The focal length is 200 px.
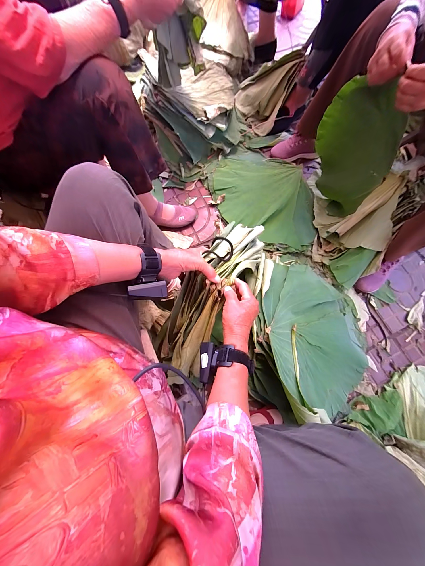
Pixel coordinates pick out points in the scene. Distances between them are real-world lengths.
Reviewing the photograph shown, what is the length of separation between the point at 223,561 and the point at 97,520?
4.06 inches

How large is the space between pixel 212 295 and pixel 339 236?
55.6 cm

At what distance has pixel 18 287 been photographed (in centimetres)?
24.4

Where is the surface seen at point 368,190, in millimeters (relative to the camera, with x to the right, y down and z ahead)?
(449, -264, 587)

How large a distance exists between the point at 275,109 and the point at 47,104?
851 millimetres

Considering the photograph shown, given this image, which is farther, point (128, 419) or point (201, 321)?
point (201, 321)

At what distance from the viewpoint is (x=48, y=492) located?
0.129m

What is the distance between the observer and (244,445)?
0.241 meters

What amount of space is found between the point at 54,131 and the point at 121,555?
714 millimetres

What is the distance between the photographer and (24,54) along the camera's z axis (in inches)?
13.87

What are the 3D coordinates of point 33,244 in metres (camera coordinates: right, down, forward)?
(-0.222, -0.048, 0.253)

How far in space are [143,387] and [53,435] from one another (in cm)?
9.9

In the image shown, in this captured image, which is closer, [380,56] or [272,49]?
[380,56]

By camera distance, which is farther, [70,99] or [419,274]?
[419,274]

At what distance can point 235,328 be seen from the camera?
351 mm

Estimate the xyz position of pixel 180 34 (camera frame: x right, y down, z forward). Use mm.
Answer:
(-93, -721, 593)

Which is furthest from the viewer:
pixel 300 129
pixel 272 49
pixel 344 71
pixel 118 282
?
pixel 272 49

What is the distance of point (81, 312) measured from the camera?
0.330 metres

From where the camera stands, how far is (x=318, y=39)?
70.4cm

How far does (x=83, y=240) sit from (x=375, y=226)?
0.823 metres

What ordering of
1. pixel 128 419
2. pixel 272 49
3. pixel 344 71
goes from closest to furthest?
pixel 128 419, pixel 344 71, pixel 272 49

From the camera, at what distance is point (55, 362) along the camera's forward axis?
7.58 inches

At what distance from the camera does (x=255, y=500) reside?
0.215 meters
